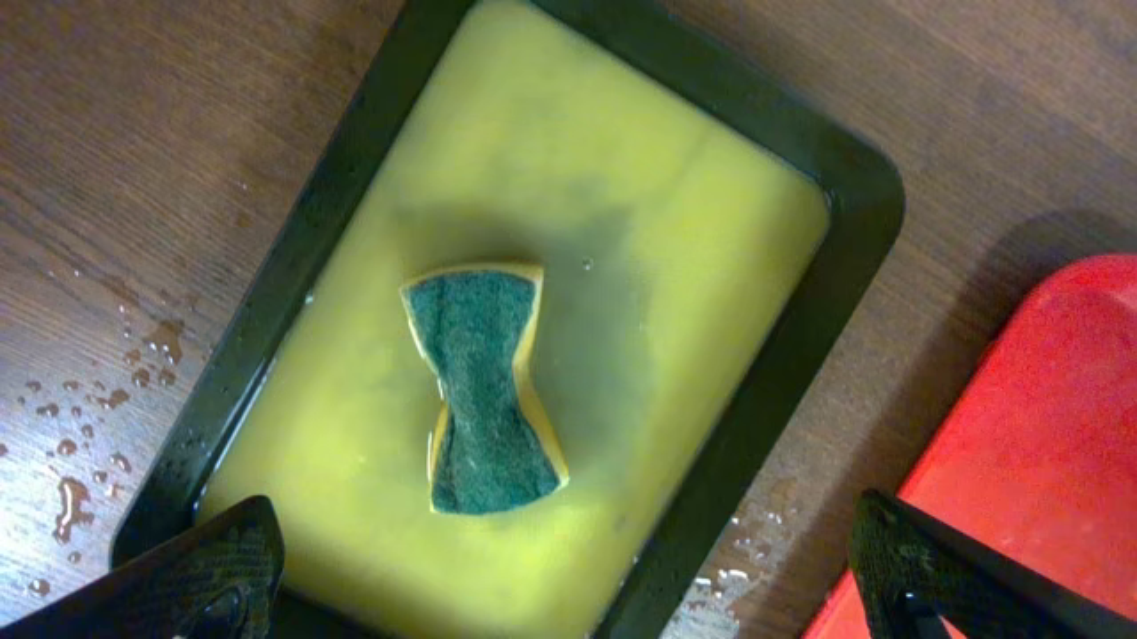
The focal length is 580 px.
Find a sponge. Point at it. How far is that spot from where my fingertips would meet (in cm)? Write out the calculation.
Where the fingertips would meet: at (565, 525), depth ≈ 9.5 cm
Sponge: at (494, 464), depth ≈ 21.4 cm
Forward = object depth - fingertip depth = 21.4 - 9.5 = 11.9 cm
Right of the fingertips ≈ -2.7 cm
Down from the fingertips ≈ 1.9 cm
Straight-line distance = √(forward² + right² + down²) = √(11.9² + (-2.7)² + 1.9²) = 12.3 cm
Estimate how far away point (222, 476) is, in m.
0.23
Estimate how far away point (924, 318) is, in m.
0.25
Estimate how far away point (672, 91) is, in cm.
23.5
